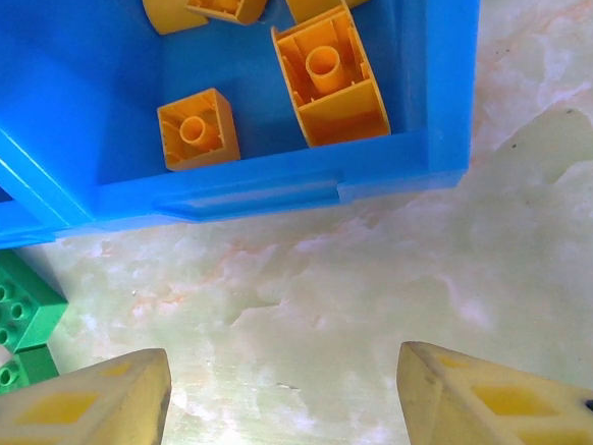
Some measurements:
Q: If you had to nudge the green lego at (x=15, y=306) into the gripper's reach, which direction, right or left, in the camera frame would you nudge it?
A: right
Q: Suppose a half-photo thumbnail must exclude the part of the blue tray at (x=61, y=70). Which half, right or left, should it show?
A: right
